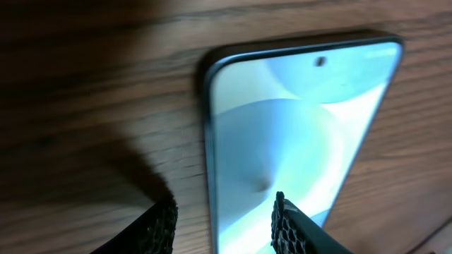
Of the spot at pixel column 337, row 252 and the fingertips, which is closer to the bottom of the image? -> the spot at pixel column 337, row 252
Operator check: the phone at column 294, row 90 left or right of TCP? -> right
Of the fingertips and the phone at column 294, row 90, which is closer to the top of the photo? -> the phone at column 294, row 90
